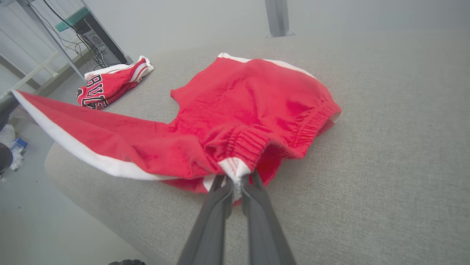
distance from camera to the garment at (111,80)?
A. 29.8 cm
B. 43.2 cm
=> B.
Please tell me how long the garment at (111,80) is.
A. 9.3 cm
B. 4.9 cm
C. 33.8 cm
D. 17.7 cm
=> D.
